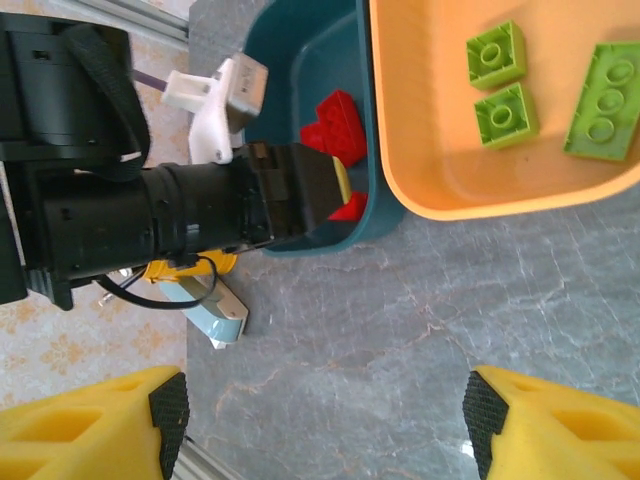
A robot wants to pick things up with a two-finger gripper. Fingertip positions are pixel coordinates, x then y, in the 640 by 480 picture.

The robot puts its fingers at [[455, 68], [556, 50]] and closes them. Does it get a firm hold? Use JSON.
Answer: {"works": true}

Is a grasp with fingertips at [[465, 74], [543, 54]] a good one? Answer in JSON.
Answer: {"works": true}

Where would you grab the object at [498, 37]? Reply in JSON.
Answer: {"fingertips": [[463, 75], [544, 45]]}

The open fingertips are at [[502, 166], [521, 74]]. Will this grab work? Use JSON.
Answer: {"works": false, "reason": "blocked"}

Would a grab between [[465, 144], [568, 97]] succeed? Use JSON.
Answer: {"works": true}

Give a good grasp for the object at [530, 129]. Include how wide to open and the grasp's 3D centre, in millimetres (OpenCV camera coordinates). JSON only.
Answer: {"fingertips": [[474, 136], [556, 106]], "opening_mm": 54, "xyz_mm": [128, -78, 265]}

